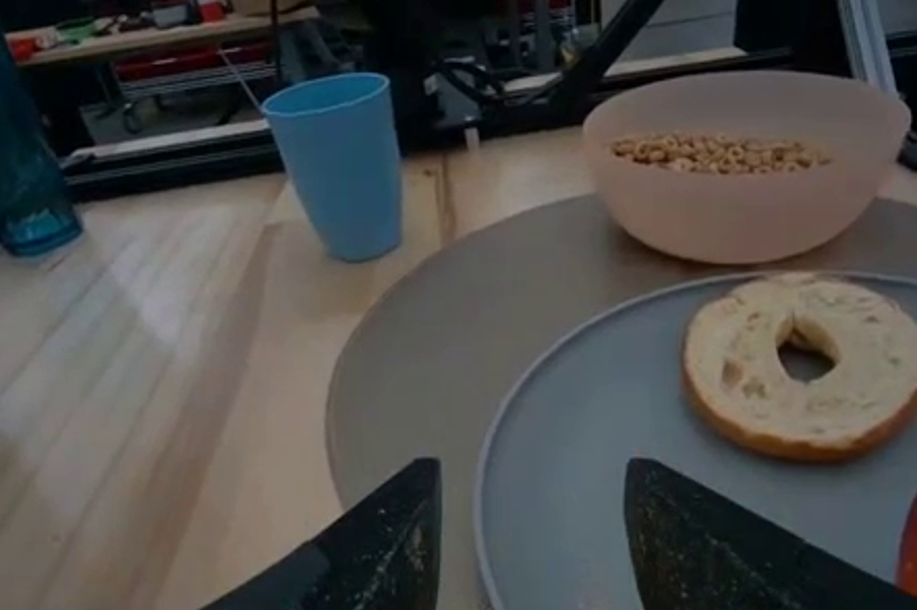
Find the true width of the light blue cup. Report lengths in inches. 2.7 inches.
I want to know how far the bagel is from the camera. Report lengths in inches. 9.9 inches.
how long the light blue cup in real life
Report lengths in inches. 4.6 inches.
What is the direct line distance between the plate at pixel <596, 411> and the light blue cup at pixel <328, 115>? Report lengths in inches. 9.1 inches.
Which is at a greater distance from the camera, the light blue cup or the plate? The light blue cup.
